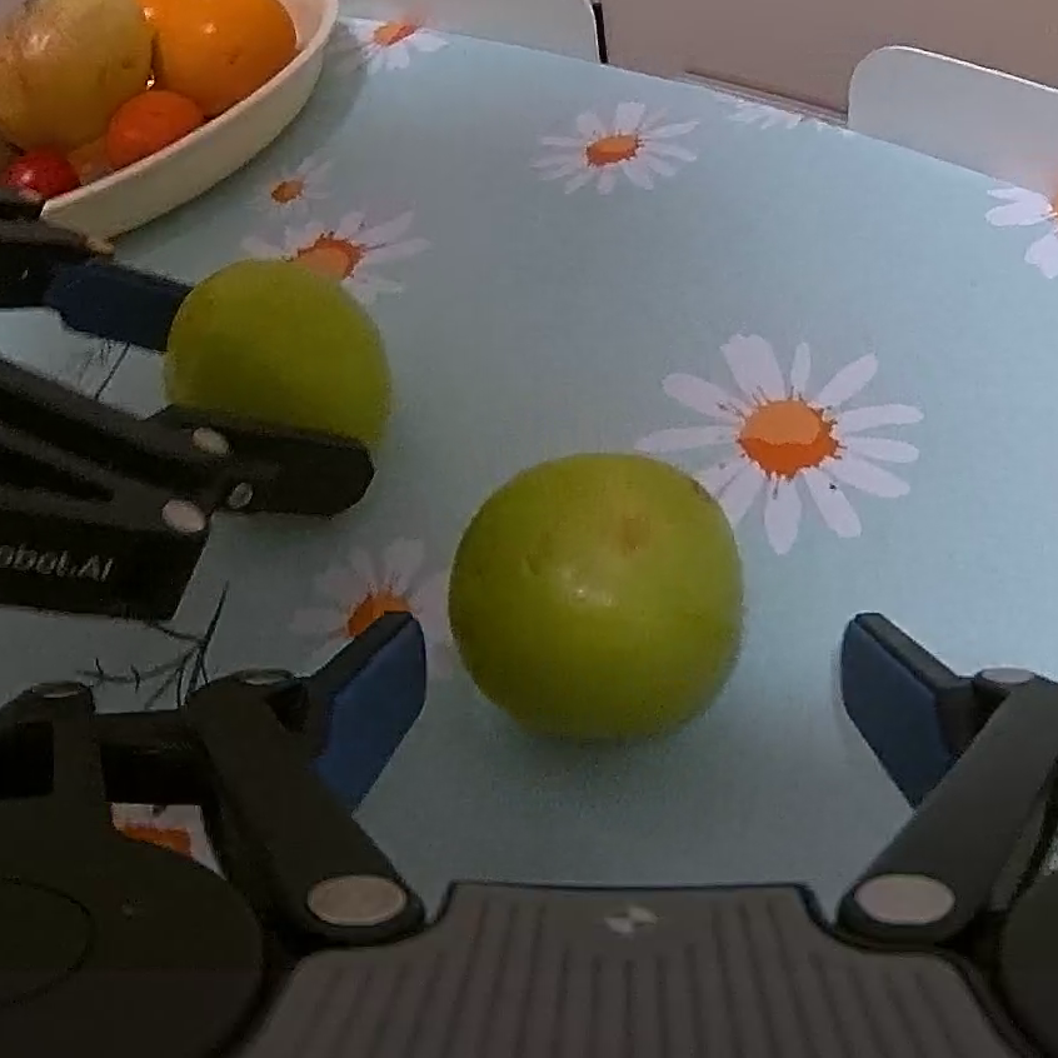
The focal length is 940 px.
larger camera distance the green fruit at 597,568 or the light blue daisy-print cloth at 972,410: the light blue daisy-print cloth
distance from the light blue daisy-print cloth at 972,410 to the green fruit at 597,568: 0.12 m
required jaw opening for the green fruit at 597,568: 0.05 m
